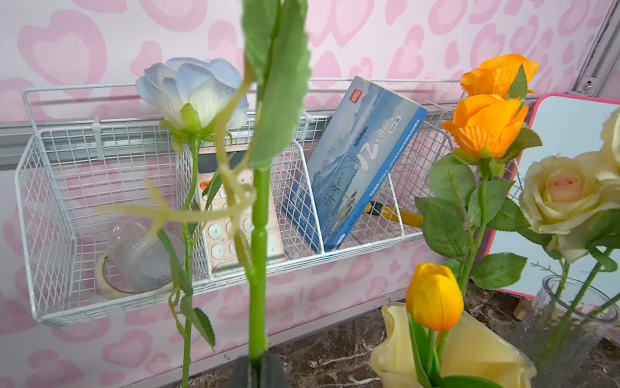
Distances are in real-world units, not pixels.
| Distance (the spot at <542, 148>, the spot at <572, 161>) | 13.3 inches |
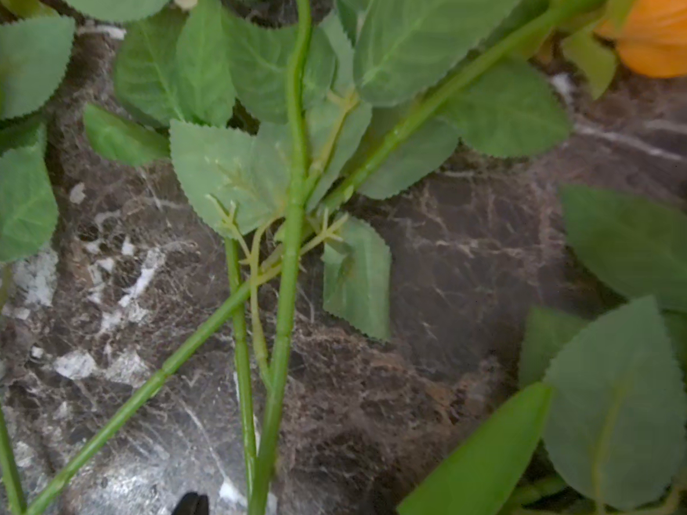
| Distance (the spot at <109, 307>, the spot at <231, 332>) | 2.1 inches |
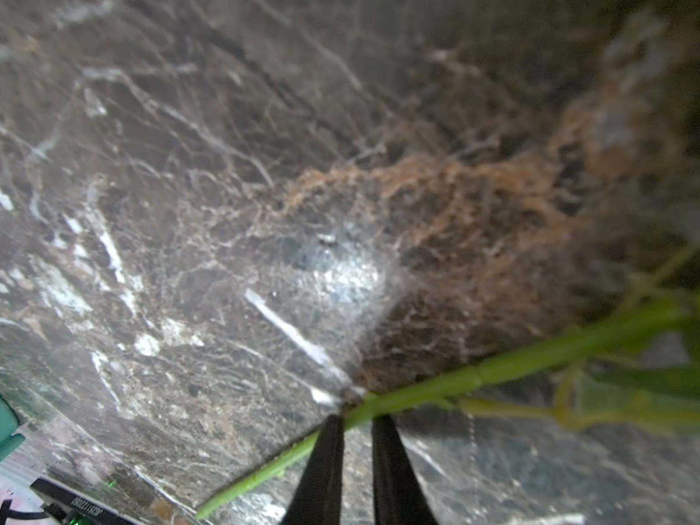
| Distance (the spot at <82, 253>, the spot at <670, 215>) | 6.3 inches |
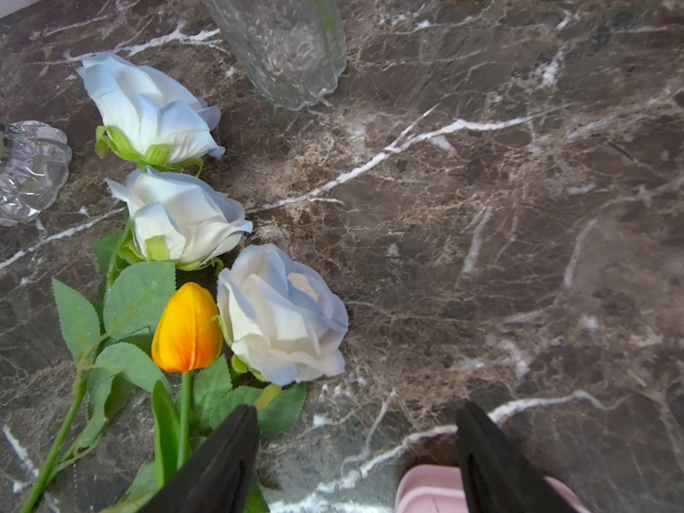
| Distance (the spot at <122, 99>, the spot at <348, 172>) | 5.5 inches |
